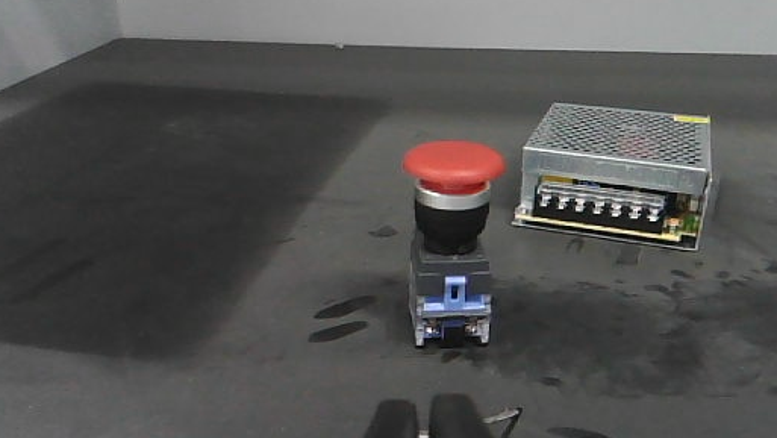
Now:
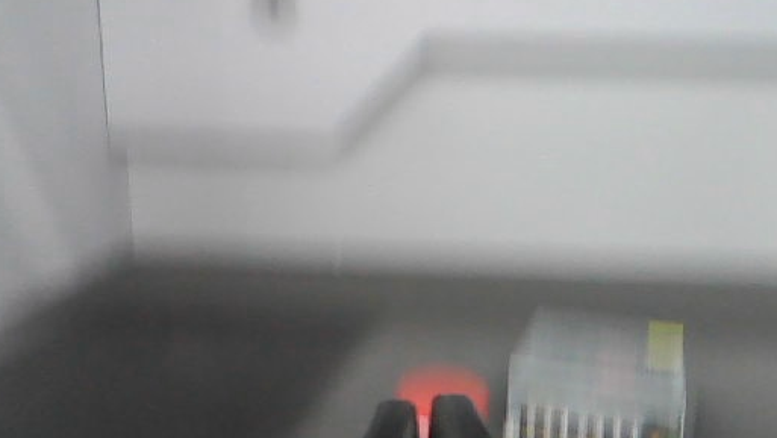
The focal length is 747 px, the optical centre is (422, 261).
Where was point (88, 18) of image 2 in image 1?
out of view
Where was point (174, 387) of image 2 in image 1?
[173, 156]
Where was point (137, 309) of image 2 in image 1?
[128, 87]
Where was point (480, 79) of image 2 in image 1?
out of view
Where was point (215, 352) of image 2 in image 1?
[214, 126]
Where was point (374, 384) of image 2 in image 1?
[382, 157]
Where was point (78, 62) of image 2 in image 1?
out of view
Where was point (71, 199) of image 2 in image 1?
out of view
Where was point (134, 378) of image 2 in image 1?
[129, 148]
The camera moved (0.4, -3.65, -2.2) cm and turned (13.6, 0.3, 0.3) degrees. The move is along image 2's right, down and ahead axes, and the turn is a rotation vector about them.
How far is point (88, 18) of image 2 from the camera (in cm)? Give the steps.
Match in image 1: out of view, so can't triangulate
Depth by eye ≈ 82.2 cm
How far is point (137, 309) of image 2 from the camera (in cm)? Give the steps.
Match in image 1: (128, 87)
Lens distortion: small
Corrected for the turn = (128, 87) rotated by (-13.6, -0.3, -0.3) degrees = (131, 269)
Parallax in y = 269 − 309 = -40 px
Pixels from centre = 269 − 261 = 8 px
Depth = (focal length × move down − pixels from centre × move ahead) ÷ parallax = (747 × (-3.65) − 8 × (-2.2)) ÷ (-40) = (-2726.55 − (-17.6)) ÷ (-40) = -2708.95 ÷ (-40) = 67.7 cm
